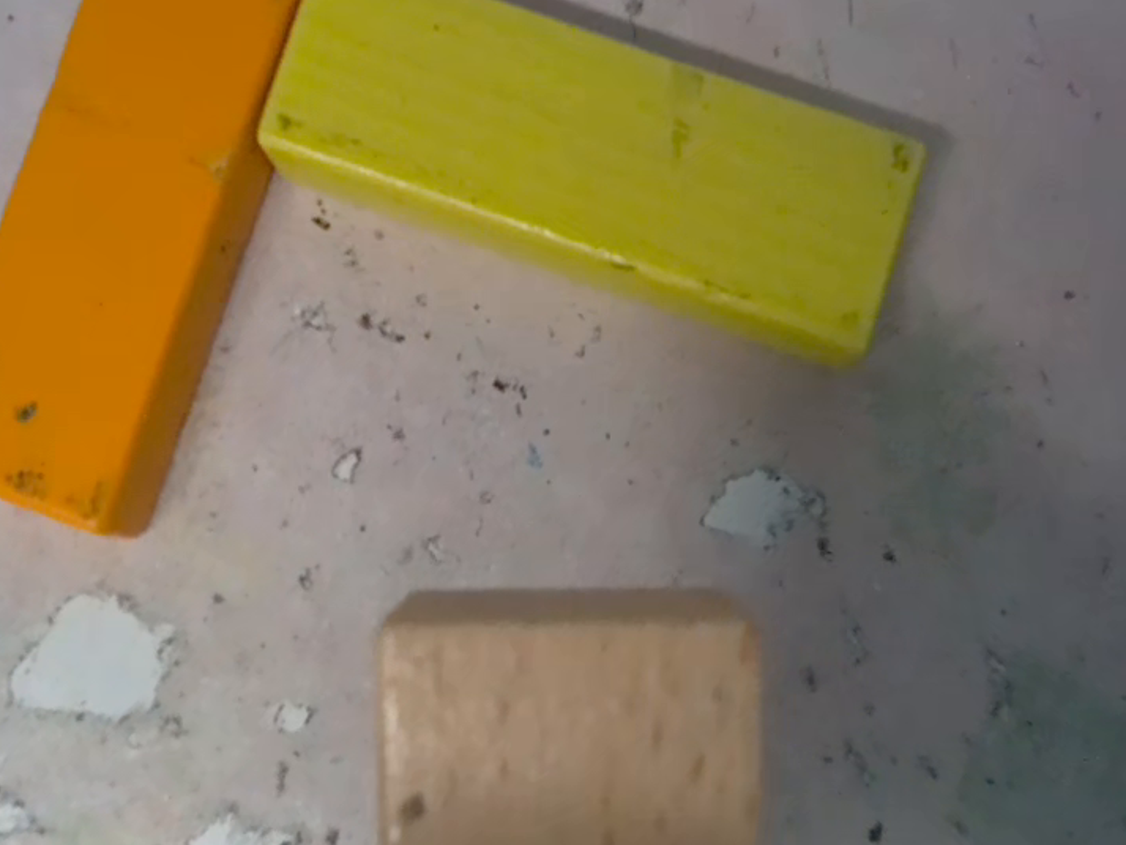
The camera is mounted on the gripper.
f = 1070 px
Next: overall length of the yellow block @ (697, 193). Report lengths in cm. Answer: 8.9 cm.
